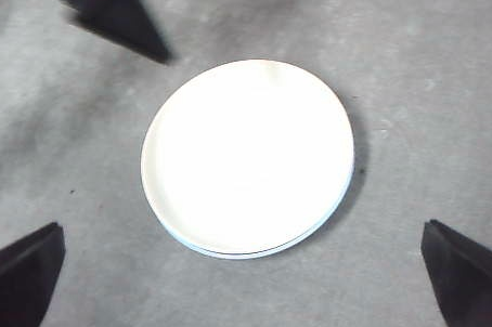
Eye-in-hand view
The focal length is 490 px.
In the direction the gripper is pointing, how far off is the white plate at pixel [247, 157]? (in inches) About 13.1 in, forward only.
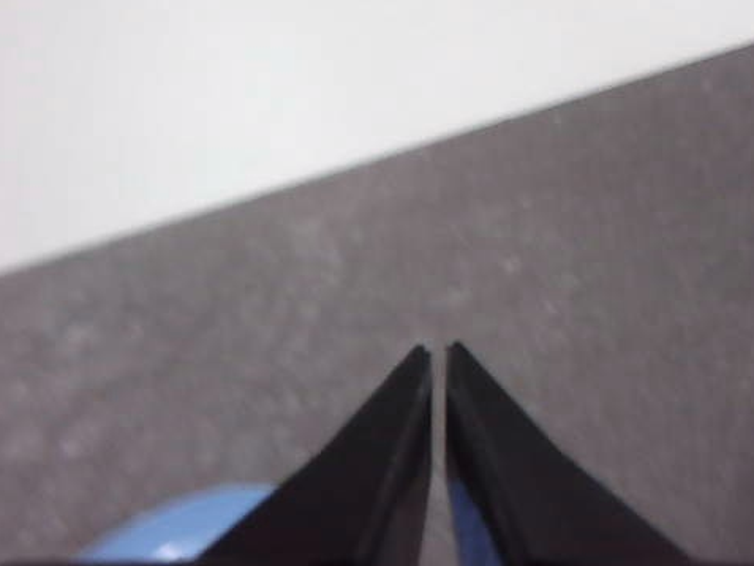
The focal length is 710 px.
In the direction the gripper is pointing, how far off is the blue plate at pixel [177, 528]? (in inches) About 6.8 in, forward only.
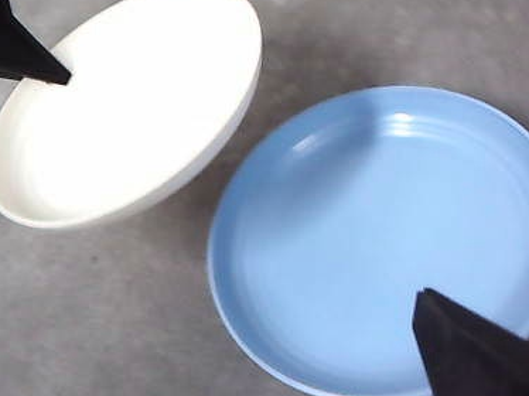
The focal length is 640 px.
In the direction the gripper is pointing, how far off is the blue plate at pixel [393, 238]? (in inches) About 9.0 in, forward only.
